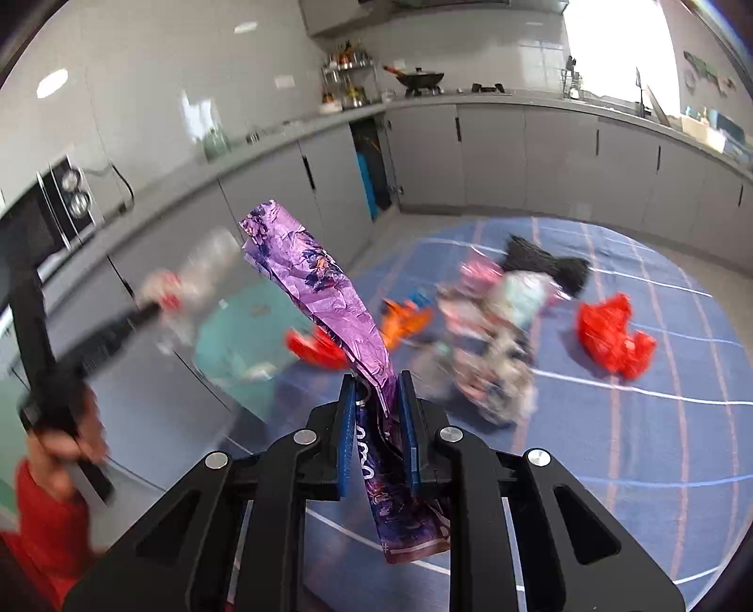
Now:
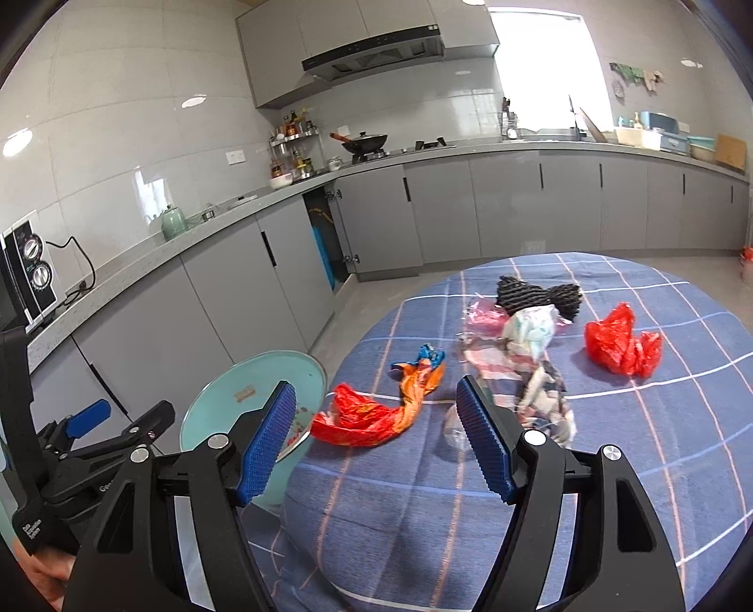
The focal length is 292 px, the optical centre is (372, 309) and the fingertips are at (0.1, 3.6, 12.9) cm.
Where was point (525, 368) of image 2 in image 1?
[498, 332]
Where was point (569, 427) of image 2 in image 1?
[526, 404]
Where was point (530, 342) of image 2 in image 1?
[512, 306]
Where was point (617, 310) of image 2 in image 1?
[613, 298]
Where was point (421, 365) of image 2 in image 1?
[407, 307]
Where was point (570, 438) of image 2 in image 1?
[526, 415]
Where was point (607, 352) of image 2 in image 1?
[592, 339]
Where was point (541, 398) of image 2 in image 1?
[503, 365]
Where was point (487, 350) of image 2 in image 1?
[465, 305]
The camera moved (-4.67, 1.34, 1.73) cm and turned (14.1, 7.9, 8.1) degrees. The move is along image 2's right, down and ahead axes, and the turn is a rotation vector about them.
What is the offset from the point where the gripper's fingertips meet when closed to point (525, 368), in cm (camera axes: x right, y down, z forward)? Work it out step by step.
Same point in image 1: (498, 332)
Lens distortion: too large to triangulate
Depth ≈ 20.7 cm
Right of the camera ≈ 12.3 cm
Down from the camera ≈ 4.8 cm
From the fingertips = (right, down, depth) − fingertips = (12.3, 4.8, 20.7) − (0.1, 3.6, 12.9) = (12.2, 1.2, 7.8) cm
If I closed now, would that point be between the fingertips? no
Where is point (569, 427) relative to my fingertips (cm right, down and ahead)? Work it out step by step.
Same point in image 1: (526, 404)
Lens distortion: too large to triangulate
Depth ≈ 16.3 cm
Right of the camera ≈ 14.3 cm
Down from the camera ≈ 8.6 cm
From the fingertips = (right, down, depth) − fingertips = (14.3, 8.6, 16.3) − (0.1, 3.6, 12.9) = (14.2, 5.0, 3.4) cm
If I closed now, would that point be between the fingertips? no
